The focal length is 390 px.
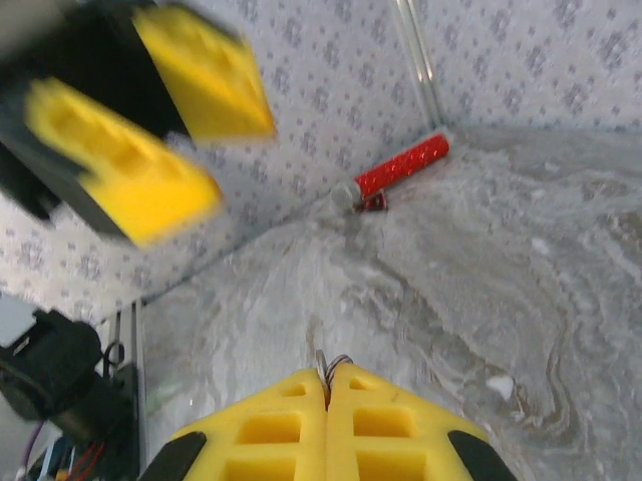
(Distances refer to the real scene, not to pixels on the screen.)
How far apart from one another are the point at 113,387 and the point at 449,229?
1.467 ft

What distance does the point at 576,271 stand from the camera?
1.198 ft

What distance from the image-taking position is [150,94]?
17.8 cm

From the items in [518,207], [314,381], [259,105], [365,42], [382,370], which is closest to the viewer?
[314,381]

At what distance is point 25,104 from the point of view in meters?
0.128

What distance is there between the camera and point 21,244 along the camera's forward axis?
0.629 m

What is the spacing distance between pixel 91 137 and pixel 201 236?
2.110 ft

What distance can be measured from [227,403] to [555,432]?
0.299m

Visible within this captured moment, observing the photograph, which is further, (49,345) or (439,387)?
(49,345)

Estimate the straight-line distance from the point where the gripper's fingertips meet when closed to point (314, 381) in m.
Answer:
0.012

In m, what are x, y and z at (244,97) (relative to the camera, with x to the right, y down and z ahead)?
(-0.029, -0.054, 0.146)

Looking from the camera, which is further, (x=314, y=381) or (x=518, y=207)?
(x=518, y=207)

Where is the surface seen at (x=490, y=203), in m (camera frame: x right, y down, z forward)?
(0.223, -0.049, 0.520)

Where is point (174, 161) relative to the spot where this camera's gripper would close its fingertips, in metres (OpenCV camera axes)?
(-0.050, -0.061, 0.034)

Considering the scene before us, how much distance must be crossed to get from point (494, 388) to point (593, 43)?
51.7 cm

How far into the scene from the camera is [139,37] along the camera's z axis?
150 mm

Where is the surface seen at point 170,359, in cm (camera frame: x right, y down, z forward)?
(-20.4, 15.8, 52.1)

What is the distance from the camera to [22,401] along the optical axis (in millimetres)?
369

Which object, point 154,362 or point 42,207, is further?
point 154,362

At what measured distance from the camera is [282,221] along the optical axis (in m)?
0.804

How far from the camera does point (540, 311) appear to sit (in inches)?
13.61

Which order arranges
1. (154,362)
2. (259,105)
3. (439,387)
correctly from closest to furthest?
(259,105) < (439,387) < (154,362)

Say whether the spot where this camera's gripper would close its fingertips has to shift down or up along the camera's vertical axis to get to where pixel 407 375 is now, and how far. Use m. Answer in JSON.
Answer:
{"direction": "down", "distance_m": 0.084}

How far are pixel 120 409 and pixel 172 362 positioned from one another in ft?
0.283

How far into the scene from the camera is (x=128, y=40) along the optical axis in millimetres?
156

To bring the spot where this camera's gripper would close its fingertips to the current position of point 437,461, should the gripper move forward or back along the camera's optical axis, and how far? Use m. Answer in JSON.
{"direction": "back", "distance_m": 0.037}
